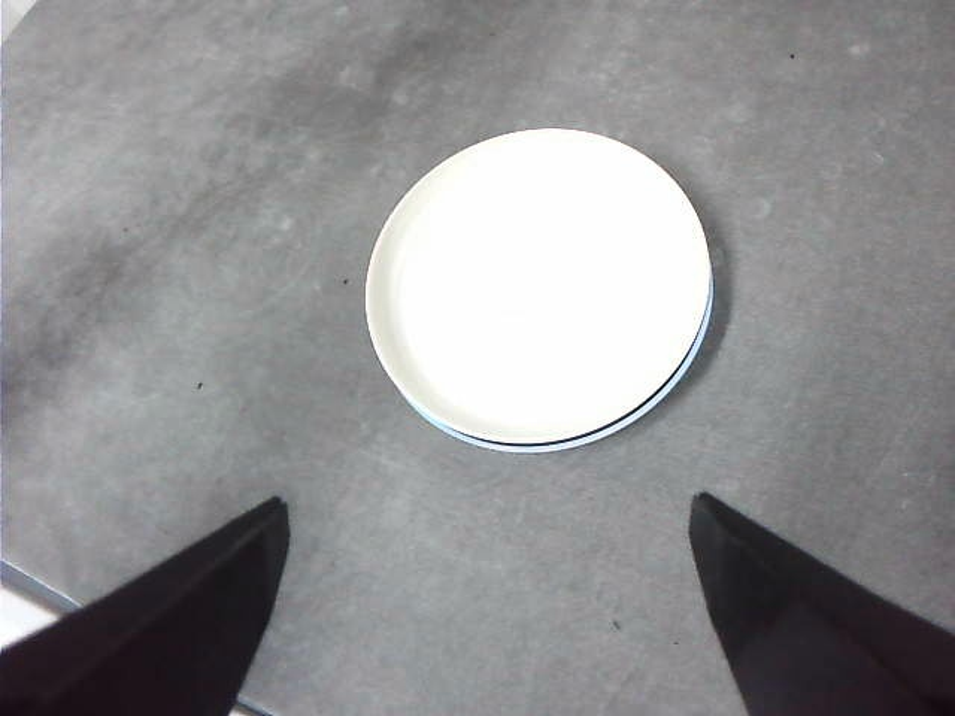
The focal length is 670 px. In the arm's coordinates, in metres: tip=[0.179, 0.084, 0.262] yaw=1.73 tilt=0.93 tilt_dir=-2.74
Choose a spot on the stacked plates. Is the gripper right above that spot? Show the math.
Stacked plates: pixel (537, 284)
Going straight down, the gripper lands at: (641, 658)
Error right in the image ≈ -0.040 m
Error up in the image ≈ 0.216 m
Image right, in the arm's axes = (cos(yaw), sin(yaw)) = (cos(1.73), sin(1.73)) = (-0.159, 0.987)
Image up, in the arm's axes = (-sin(yaw), cos(yaw)) = (-0.987, -0.159)
Move = error right × image right + error up × image up = -0.040 × (-0.159, 0.987) + 0.216 × (-0.987, -0.159) = (-0.207, -0.074) m
Goal = tip + move = (0.179, 0.084) + (-0.207, -0.074) = (-0.028, 0.010) m
Distance to move = √((-0.207)² + (-0.074)²) = 0.220 m
Lined up (within 0.02 m)? 0.220 ≥ 0.02, so no
